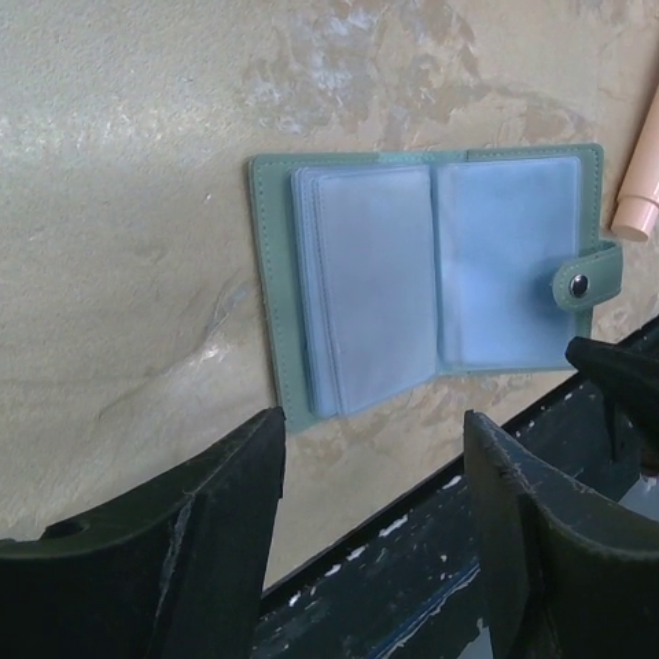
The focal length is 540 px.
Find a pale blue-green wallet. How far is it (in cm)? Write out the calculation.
Position in the image: (415, 268)
Edges: (425, 153), (456, 373)
Apparent span = sqrt((456 - 425)^2 + (373 - 153)^2) = 222 px
Physical span ≈ 10.0 cm
Depth = focal length * physical span / apparent span = 540 * 10.0 / 222 = 24.3 cm
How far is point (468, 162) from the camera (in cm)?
22.3
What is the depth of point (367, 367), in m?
0.216
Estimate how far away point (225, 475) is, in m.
0.096
